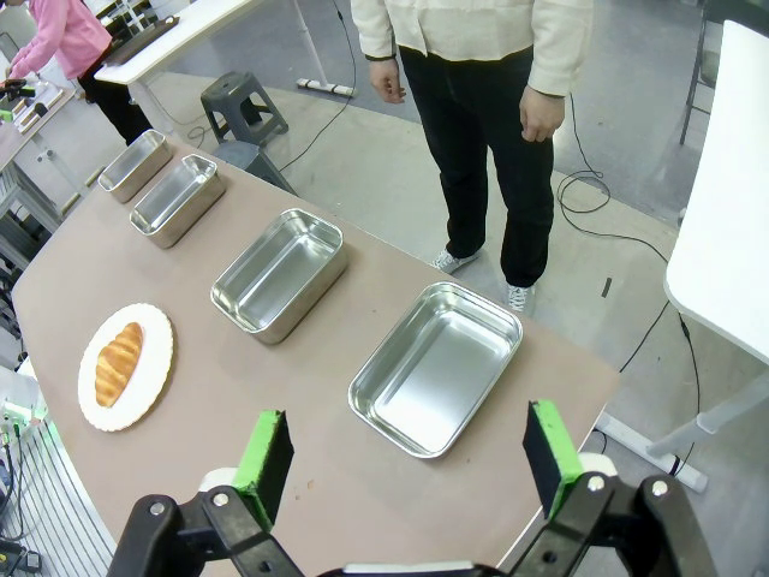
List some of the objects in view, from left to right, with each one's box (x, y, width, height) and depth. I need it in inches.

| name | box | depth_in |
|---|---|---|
| white plate | [78, 304, 95, 128] | 22.9 |
| croissant | [95, 322, 48, 86] | 22.8 |
| white table | [95, 0, 239, 133] | 56.7 |
| silver metal tray | [99, 130, 74, 73] | 32.4 |
| silver metal tray | [130, 155, 95, 93] | 30.6 |
| black cable | [186, 125, 27, 24] | 105.6 |
| gray plastic stool | [201, 72, 87, 73] | 76.0 |
| silver metal tray | [211, 209, 136, 135] | 24.8 |
| gray plastic stool | [213, 142, 85, 54] | 62.4 |
| silver metal tray | [348, 282, 175, 176] | 19.8 |
| white table | [603, 22, 166, 444] | 18.9 |

